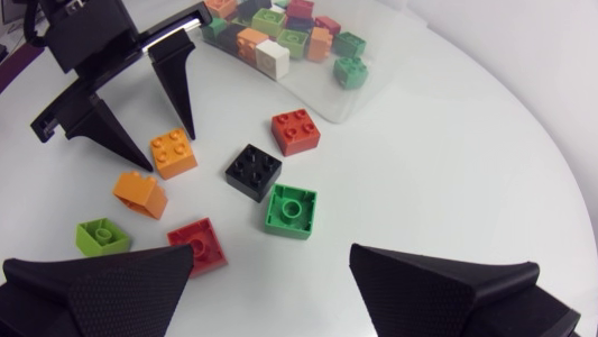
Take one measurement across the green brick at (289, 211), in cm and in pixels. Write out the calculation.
Actual size ≈ 3.3 cm
Endpoints: (268, 207), (313, 216)
Size in the image = sqrt((313 - 268)^2 + (216 - 207)^2) = 46 px
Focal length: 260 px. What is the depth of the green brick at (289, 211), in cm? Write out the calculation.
Distance from the camera = focal length * actual size / size in the image = 260 * 3.3 / 46 = 18.7 cm
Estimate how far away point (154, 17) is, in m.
0.34
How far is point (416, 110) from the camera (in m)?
0.26
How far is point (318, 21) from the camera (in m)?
0.16
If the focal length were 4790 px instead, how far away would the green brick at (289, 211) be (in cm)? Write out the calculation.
Distance from the camera = focal length * actual size / size in the image = 4790 * 3.3 / 46 = 343.6 cm
